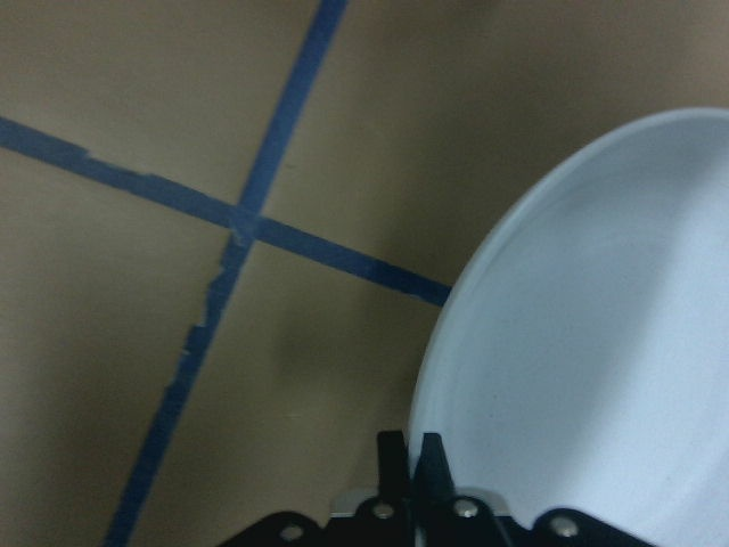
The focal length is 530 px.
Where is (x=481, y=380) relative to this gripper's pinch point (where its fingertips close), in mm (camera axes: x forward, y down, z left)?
(23, -21, -27)

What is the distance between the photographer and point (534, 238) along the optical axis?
0.174 m

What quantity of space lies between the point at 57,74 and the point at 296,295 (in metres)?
0.118

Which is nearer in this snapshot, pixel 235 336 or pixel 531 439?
pixel 531 439

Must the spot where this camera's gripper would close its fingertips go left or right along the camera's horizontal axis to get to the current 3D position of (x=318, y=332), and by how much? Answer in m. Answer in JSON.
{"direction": "left", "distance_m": 0.034}

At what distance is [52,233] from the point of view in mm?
195

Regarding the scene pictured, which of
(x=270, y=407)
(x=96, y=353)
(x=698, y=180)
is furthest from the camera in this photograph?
(x=270, y=407)

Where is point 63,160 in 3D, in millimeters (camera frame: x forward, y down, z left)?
(191, -42, 110)

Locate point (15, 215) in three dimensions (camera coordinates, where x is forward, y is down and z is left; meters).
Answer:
(0.191, -0.022, 0.128)

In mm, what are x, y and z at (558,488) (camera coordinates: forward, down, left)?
(196, 79, -71)

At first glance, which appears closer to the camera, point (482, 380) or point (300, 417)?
point (482, 380)

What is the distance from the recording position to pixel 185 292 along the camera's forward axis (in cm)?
21.0

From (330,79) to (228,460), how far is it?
165 millimetres

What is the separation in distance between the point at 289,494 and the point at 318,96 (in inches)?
6.78

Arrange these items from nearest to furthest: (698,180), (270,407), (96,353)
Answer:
(698,180) < (96,353) < (270,407)

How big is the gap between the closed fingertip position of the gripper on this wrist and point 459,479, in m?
0.036

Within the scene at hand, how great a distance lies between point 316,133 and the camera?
211mm

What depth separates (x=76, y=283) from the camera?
200 millimetres

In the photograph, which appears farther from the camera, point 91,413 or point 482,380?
point 91,413

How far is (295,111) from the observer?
20.7cm

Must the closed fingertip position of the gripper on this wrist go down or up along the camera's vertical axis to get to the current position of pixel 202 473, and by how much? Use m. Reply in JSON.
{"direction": "down", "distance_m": 0.027}

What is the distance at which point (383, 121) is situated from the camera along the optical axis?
216mm

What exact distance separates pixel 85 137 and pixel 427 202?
13.4 cm

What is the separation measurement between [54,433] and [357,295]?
0.434ft

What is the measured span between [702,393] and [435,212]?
128mm

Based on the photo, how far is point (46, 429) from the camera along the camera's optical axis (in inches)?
8.15

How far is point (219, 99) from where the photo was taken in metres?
0.200
